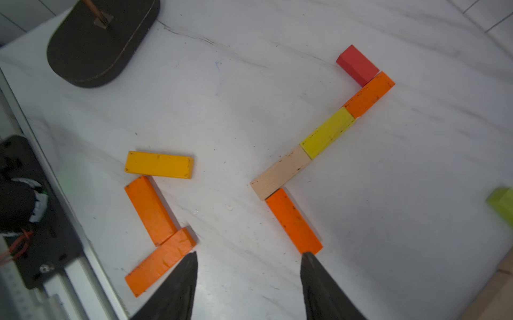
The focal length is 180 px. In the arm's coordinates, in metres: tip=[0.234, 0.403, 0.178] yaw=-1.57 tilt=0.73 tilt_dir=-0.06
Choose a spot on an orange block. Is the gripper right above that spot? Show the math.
Orange block: pixel (294, 222)
Spot straight below the gripper: (244, 230)
Error right in the image: about 0.064 m
Error up in the image: about 0.012 m
Image right, in the arm's axes = (cos(yaw), sin(yaw)) = (cos(-1.57), sin(-1.57)) = (0.001, -1.000)
Image up, in the arm's axes = (-sin(yaw), cos(yaw)) = (1.000, 0.001)
Move = error right * image right + error up * image up = 0.064 * (0.001, -1.000) + 0.012 * (1.000, 0.001) = (0.012, -0.064) m
New position = tip + move = (0.234, 0.403) + (0.012, -0.064) = (0.246, 0.339) m
Length of the move = sqrt(0.012^2 + (-0.064)^2) = 0.065 m
Lined up (within 0.02 m)? 0.065 >= 0.02, so no
